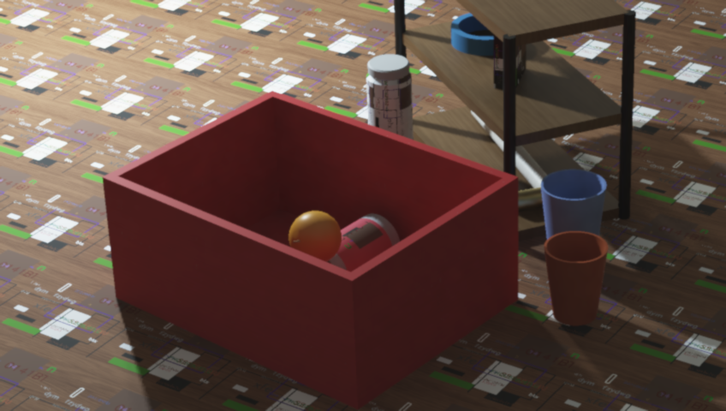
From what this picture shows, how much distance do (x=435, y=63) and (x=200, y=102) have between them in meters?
0.44

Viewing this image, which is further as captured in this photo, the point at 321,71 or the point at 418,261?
the point at 321,71

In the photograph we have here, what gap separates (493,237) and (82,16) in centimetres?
114.4

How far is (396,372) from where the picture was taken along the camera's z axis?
233.0 centimetres

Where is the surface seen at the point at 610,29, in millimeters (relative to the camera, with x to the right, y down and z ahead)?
(389, -276, 3183)

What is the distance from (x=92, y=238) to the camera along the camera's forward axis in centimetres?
266.0

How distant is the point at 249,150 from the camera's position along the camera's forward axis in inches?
103.14

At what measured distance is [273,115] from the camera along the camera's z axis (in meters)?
2.64

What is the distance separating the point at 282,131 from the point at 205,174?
0.427 feet

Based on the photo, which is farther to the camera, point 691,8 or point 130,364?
point 691,8

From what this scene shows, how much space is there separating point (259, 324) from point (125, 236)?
0.23 m

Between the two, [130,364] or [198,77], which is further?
[198,77]

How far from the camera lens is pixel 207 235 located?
92.56 inches

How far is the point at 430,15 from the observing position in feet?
10.68

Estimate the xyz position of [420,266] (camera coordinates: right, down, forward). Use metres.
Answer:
(0.066, 0.070, 2.304)

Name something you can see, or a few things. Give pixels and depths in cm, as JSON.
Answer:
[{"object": "jar", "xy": [390, 94], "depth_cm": 272.9}]

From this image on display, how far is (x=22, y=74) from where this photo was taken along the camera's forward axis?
10.224ft

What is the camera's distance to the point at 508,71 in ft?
8.14
